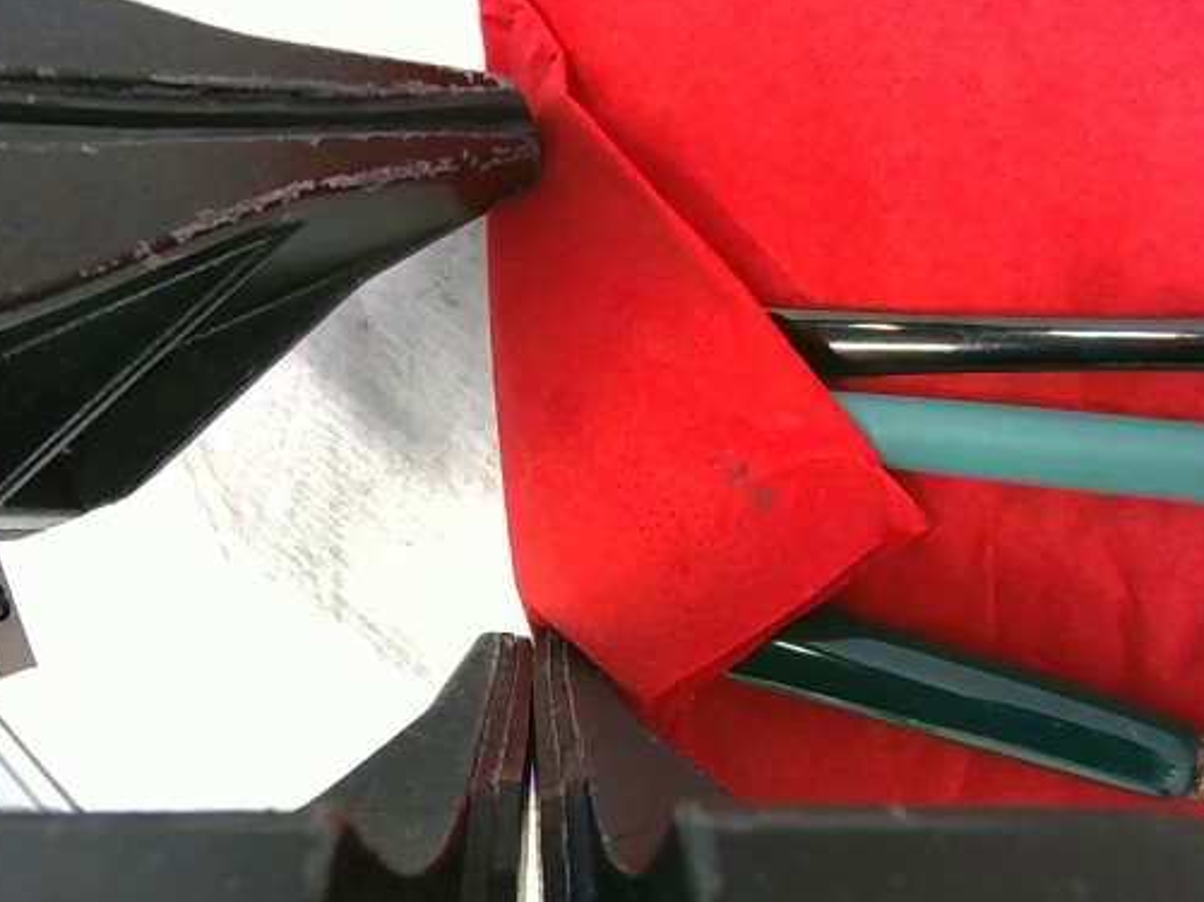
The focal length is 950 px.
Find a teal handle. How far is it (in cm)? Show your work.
Pixel: (885, 672)
Edge pixels: (960, 742), (984, 659)
Apparent size = √((984 - 960)² + (742 - 659)²) = 86 px
Physical size ≈ 1.0 cm
Depth = focal length × physical size / apparent size = 950 × 1.0 / 86 = 11.0 cm
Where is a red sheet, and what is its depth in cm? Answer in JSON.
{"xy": [1029, 131], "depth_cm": 9.5}
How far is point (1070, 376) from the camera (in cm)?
9.9
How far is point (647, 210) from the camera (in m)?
0.12
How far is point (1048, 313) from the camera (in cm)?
9.9
